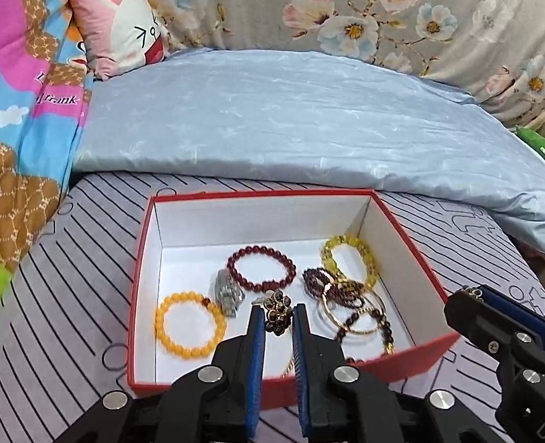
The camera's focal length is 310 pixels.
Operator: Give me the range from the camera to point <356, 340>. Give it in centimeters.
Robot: 24.9 cm
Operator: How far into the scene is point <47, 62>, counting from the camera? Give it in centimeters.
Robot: 45.3 cm
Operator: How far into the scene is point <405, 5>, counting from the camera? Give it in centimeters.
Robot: 85.2 cm
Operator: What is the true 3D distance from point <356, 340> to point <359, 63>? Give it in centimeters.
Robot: 107.5 cm
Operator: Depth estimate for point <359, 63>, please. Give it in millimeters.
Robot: 1032 mm
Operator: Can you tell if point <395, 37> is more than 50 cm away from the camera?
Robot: yes
